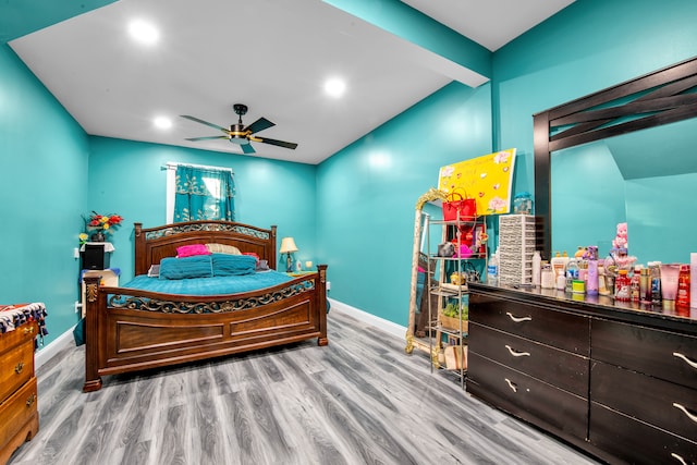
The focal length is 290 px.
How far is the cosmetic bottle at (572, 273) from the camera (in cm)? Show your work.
Endpoints: (572, 258), (572, 292)
Real span ≈ 21.6 cm
Apparent span = 292 - 258 = 34 px
Distance = focal length · real span / apparent span = 290 · 21.6 / 34 = 184.2 cm
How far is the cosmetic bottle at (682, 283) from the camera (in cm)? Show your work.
Endpoints: (683, 264), (682, 307)
Real span ≈ 21.1 cm
Apparent span = √((683 - 682)² + (307 - 264)²) = 43 px
Distance = focal length · real span / apparent span = 290 · 21.1 / 43 = 142.3 cm
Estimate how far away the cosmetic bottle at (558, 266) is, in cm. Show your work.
Endpoints: (564, 250), (556, 282)
Real span ≈ 21.7 cm
Apparent span = √((564 - 556)² + (282 - 250)²) = 33 px
Distance = focal length · real span / apparent span = 290 · 21.7 / 33 = 190.7 cm
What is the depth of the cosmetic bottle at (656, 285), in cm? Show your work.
Endpoints: (655, 261), (655, 304)
Real span ≈ 22.0 cm
Apparent span = 304 - 261 = 43 px
Distance = focal length · real span / apparent span = 290 · 22.0 / 43 = 148.4 cm
